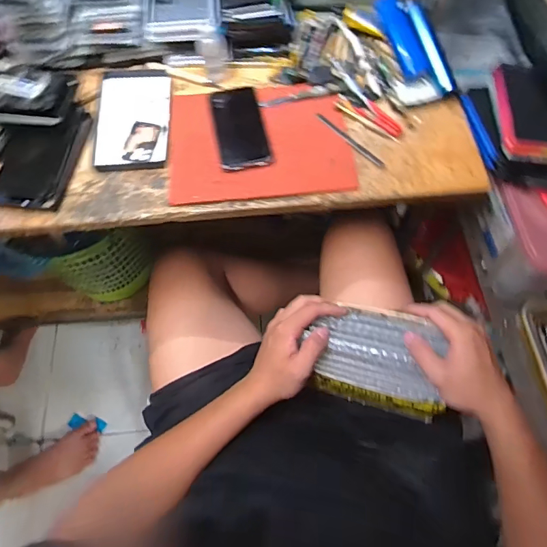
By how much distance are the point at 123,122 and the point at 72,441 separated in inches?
31.55

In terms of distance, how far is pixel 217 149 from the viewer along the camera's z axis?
606 millimetres

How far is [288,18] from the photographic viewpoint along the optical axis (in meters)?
0.663

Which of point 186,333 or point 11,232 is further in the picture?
point 186,333

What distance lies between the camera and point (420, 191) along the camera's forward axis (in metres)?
0.572

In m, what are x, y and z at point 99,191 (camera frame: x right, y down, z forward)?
(-0.239, -0.112, 0.591)

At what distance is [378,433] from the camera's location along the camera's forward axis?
509mm

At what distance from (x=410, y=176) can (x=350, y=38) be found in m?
0.264

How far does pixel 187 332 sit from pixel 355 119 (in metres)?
0.410

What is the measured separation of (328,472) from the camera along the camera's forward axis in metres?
0.446

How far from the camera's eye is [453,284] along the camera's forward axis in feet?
3.539

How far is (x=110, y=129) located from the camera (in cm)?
62.7

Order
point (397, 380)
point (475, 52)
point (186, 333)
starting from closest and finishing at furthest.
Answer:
point (397, 380), point (186, 333), point (475, 52)

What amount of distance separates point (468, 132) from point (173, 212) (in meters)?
0.426

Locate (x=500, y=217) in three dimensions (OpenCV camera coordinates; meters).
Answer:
(0.334, -0.083, 0.634)

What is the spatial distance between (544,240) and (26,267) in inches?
35.32

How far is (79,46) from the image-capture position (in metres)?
0.655

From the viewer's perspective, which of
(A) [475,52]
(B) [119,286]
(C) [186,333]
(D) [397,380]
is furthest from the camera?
(B) [119,286]

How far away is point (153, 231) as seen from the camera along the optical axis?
3.487 ft

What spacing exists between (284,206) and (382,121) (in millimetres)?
199

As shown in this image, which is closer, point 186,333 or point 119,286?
point 186,333

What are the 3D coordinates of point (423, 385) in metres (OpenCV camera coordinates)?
(0.166, 0.123, 0.477)
